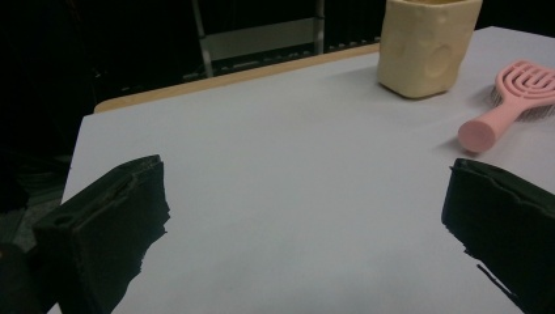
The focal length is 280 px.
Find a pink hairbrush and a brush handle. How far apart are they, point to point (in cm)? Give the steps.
Pink hairbrush: at (525, 81), depth ≈ 32.4 cm
Brush handle: at (481, 132), depth ≈ 25.6 cm
Offset across the image ≈ 12.0 cm
Depth offset = 32.4 - 25.6 = 6.8 cm
Distance = √(offset across the image² + depth offset²) = √(12.0² + 6.8²) = 13.8 cm
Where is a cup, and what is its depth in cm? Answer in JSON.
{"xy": [428, 26], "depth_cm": 30.6}
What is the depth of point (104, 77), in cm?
153.3
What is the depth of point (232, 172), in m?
0.268
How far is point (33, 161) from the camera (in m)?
1.186
